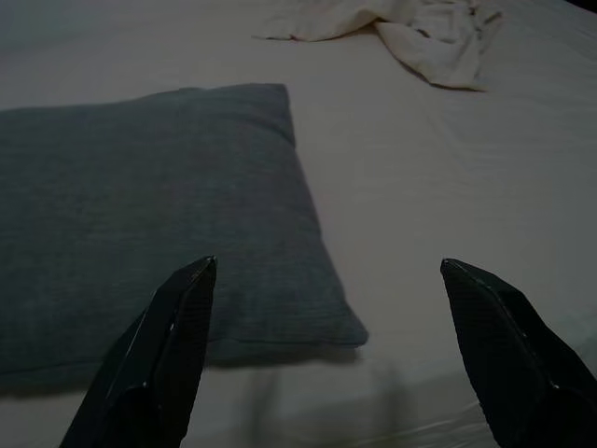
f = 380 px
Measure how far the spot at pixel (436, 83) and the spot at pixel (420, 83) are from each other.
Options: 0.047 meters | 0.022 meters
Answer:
0.022 meters
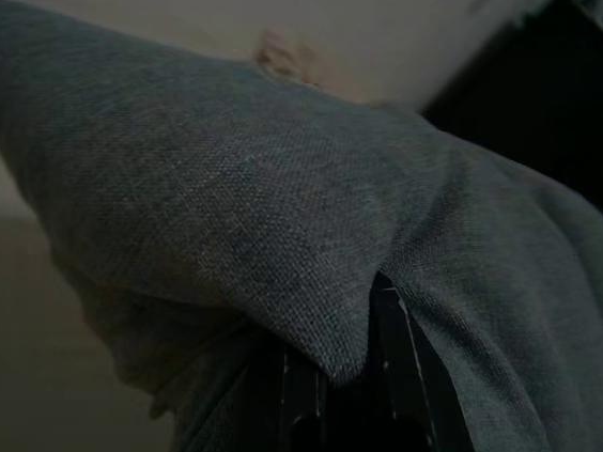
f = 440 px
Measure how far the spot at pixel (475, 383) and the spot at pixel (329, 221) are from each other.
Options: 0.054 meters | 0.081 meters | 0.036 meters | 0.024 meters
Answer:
0.054 meters
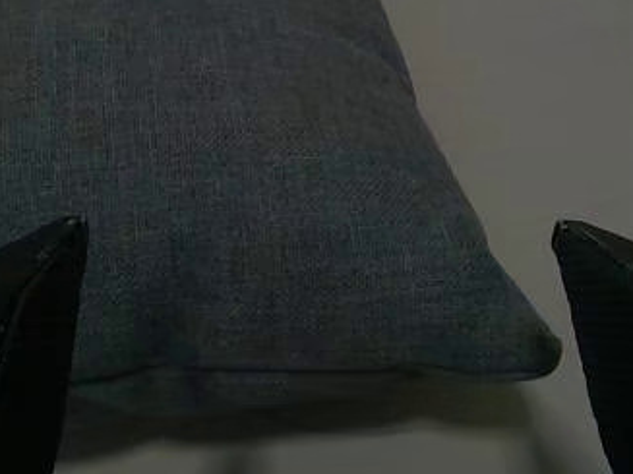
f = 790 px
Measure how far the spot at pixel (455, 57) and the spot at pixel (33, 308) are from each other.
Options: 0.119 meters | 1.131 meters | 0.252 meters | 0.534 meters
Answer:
0.252 meters
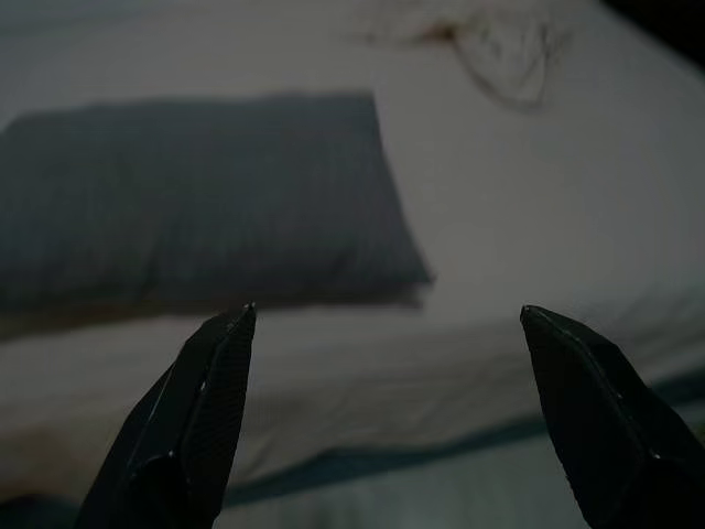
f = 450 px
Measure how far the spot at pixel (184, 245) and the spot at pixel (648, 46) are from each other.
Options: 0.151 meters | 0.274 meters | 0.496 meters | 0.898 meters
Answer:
0.898 meters
